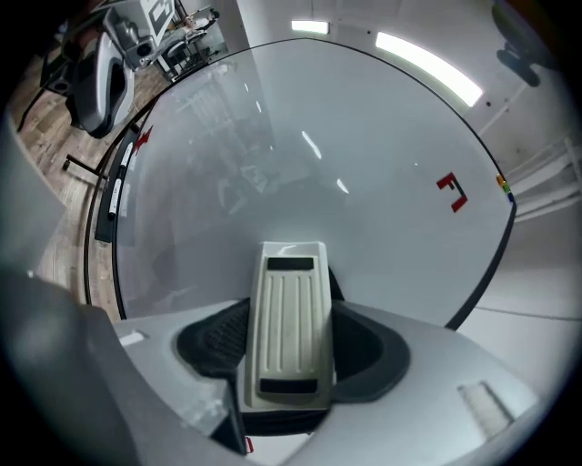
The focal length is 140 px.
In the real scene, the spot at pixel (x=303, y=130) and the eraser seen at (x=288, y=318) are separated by 0.206 metres, point to point.
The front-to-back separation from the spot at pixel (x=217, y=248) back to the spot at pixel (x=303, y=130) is 0.026 metres.
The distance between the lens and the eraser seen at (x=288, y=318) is 0.075 metres.
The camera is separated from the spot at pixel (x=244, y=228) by 0.135 metres.
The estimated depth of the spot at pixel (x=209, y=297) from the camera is 0.122 metres.
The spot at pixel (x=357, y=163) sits 0.141 metres from the camera.
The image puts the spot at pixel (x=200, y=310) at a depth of 0.126 metres.
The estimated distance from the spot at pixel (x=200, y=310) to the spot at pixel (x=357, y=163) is 0.247 metres.
